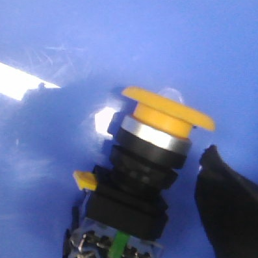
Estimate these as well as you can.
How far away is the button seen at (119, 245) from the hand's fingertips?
19 mm
